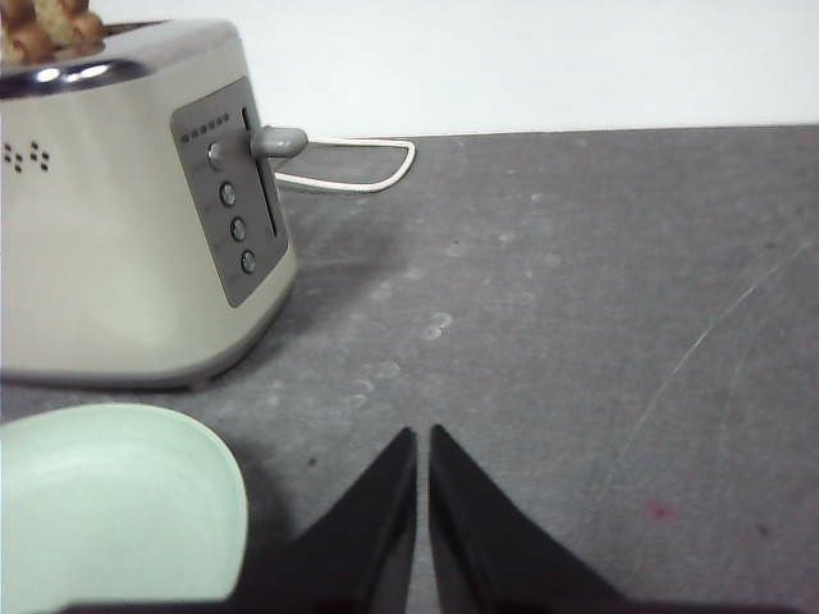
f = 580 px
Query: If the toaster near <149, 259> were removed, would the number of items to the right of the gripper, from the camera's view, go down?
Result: no
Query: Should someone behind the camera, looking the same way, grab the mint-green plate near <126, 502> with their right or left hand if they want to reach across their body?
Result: right
